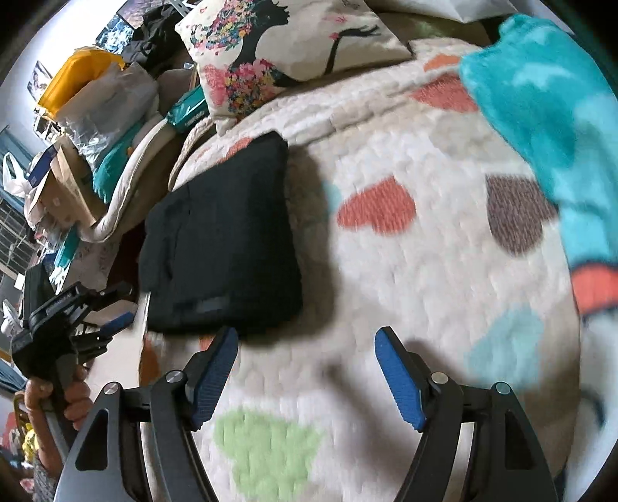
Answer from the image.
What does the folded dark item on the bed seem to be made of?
Fabric

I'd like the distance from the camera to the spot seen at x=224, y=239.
16.2 cm

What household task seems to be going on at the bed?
Folding laundry

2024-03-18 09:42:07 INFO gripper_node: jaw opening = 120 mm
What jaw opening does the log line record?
120 mm

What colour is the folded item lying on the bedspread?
Black

